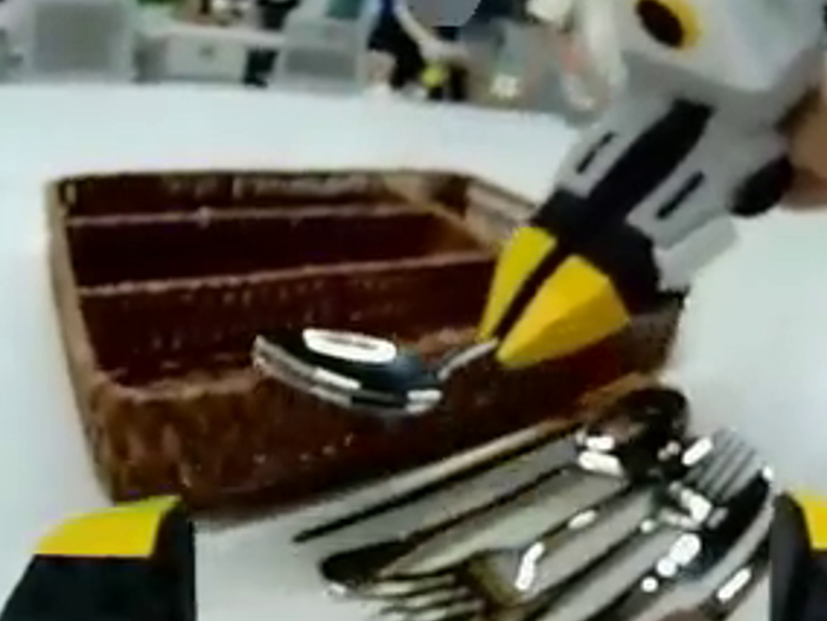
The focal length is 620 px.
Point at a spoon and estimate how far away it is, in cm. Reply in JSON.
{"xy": [333, 365], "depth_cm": 18.5}
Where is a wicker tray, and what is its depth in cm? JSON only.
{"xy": [173, 263], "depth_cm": 31.7}
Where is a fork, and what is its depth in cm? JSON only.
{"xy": [703, 502], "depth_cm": 24.3}
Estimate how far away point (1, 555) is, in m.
0.14
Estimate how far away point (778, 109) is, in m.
0.20
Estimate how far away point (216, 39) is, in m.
2.47
